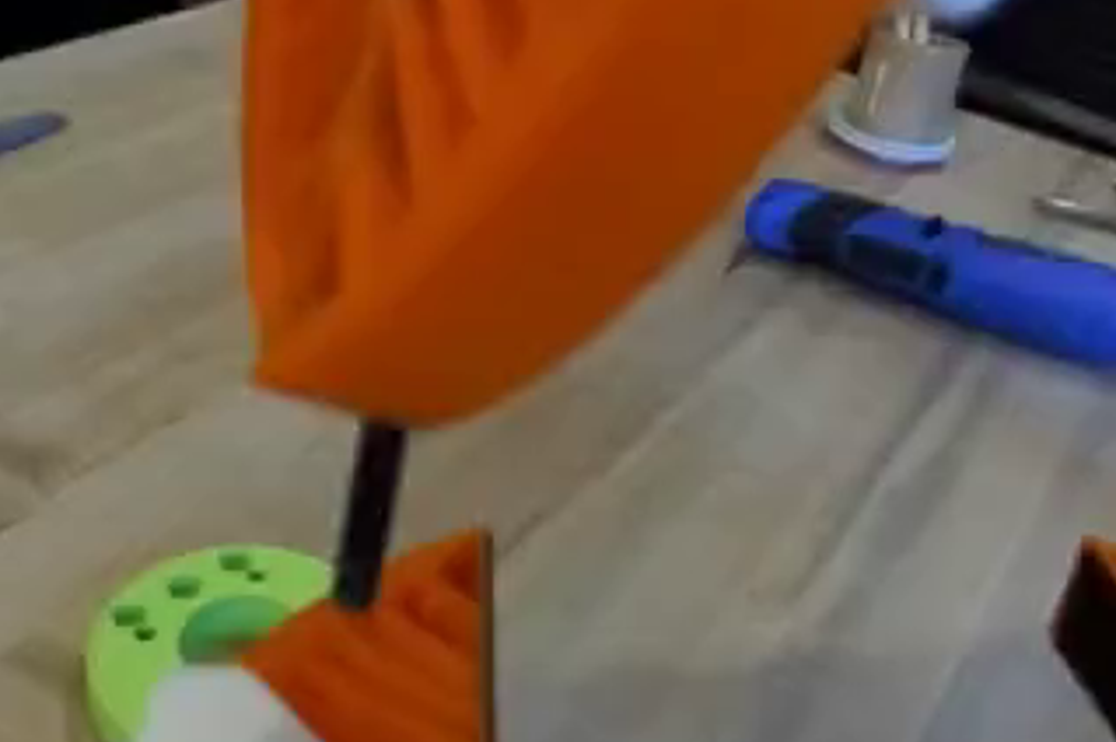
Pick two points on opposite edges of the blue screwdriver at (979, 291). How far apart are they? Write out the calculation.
Actual size ≈ 4.2 cm
Endpoints: (970, 324), (995, 236)
Size in pixels = √((995 − 970)² + (324 − 236)²) = 91 px
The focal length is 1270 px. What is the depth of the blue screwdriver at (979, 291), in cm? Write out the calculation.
Distance = focal length × actual size ÷ size in pixels = 1270 × 4.2 ÷ 91 = 58.6 cm
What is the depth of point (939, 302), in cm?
62.1
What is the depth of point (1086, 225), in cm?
75.5
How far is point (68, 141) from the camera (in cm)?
65.9
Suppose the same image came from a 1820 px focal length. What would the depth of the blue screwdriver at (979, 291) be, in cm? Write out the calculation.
Distance = focal length × actual size ÷ size in pixels = 1820 × 4.2 ÷ 91 = 84.0 cm
